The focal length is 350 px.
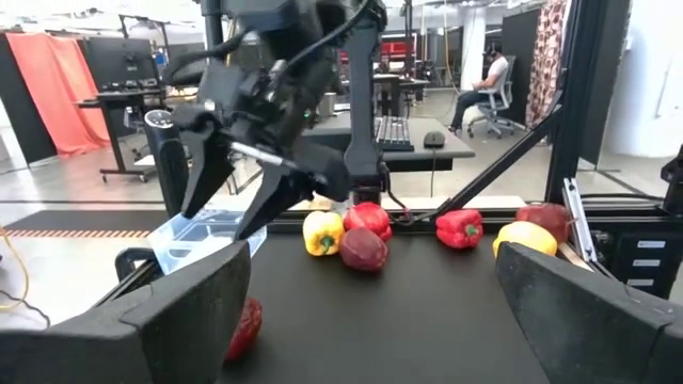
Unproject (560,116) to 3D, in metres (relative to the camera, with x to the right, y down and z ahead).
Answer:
(0.374, -0.135, 0.593)

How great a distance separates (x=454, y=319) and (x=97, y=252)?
272.6 centimetres

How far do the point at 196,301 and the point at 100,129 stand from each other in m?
6.103

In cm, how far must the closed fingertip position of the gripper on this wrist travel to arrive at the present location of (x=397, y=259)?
49.9

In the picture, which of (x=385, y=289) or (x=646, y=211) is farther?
(x=646, y=211)

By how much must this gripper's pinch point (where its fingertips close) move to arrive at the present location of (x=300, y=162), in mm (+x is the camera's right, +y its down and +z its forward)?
(-48, -47, 186)

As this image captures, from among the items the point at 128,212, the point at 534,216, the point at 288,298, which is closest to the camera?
the point at 288,298

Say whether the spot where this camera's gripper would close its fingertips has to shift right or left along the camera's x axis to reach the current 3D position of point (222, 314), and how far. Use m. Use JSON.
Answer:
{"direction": "left", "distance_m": 0.041}

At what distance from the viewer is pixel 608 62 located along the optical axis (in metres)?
3.341

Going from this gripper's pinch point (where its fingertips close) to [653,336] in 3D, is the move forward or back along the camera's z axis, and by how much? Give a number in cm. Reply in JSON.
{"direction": "back", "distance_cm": 5.1}

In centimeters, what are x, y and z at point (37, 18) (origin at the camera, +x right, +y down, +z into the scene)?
(-392.8, -226.0, 439.1)

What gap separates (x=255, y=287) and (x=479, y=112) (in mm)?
5683

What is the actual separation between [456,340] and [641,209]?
550 mm

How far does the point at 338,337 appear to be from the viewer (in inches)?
17.08

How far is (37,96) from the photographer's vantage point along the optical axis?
14.925 ft

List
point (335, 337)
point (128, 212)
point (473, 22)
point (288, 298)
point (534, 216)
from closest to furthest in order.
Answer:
point (335, 337), point (288, 298), point (534, 216), point (128, 212), point (473, 22)

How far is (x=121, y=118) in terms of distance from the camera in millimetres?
4354

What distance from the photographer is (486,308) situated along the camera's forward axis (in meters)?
0.468

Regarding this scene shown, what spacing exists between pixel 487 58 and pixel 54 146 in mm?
6480

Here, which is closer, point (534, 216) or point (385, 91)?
point (534, 216)

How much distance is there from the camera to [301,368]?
0.393 m

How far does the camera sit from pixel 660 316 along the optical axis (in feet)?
0.201

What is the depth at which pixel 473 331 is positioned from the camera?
43.2 centimetres

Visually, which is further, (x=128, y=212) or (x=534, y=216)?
(x=128, y=212)

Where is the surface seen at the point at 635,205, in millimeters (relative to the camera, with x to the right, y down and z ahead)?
(598, 21, 702)

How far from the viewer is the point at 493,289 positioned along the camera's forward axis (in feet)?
1.661

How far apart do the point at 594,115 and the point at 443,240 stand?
3.831 metres
